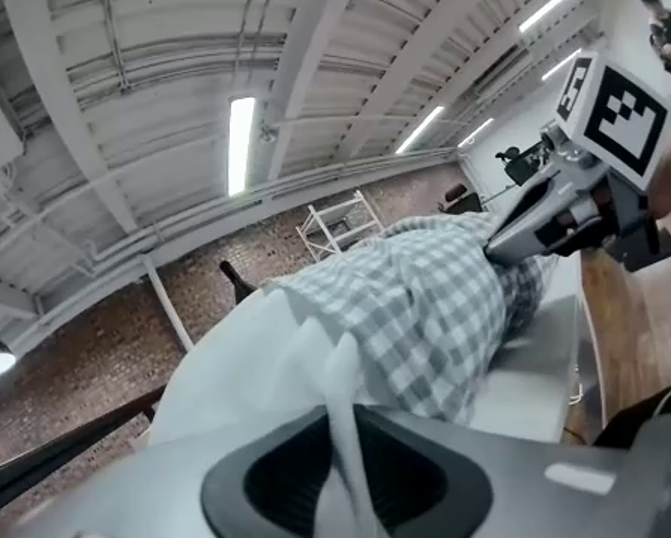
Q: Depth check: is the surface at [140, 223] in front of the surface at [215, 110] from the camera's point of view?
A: no
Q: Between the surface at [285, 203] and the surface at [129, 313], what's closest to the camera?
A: the surface at [129, 313]
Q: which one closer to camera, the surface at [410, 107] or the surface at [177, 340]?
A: the surface at [177, 340]
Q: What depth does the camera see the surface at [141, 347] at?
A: about 7.1 feet
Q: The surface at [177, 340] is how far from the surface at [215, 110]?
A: about 8.6 feet
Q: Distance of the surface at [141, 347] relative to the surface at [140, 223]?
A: about 5.3 feet
